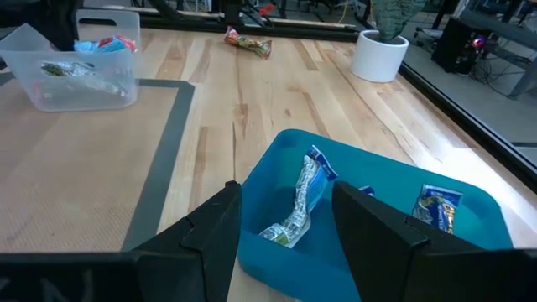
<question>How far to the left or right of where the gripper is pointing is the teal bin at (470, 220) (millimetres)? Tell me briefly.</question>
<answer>157 mm to the right, approximately.</answer>
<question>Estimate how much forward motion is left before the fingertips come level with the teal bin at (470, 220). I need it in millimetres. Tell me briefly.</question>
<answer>Around 92 mm to go.</answer>
